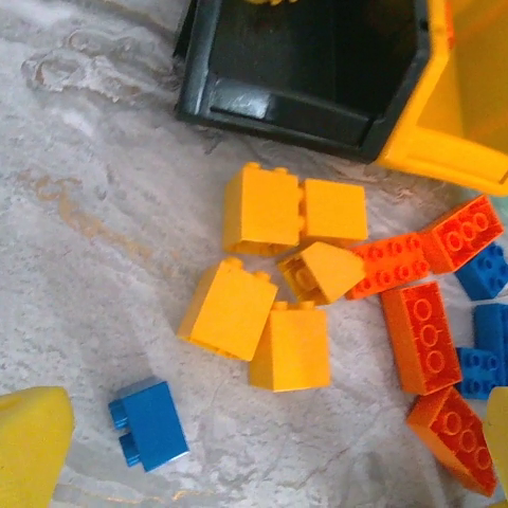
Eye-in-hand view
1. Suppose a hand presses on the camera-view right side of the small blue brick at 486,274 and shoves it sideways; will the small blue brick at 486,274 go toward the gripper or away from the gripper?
toward the gripper
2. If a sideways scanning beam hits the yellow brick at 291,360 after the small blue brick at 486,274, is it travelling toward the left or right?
left
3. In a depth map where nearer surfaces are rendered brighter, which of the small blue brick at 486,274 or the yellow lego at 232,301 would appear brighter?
the yellow lego
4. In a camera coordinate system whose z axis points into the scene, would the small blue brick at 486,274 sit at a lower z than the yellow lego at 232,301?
no
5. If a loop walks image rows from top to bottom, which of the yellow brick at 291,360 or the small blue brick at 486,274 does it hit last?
the yellow brick
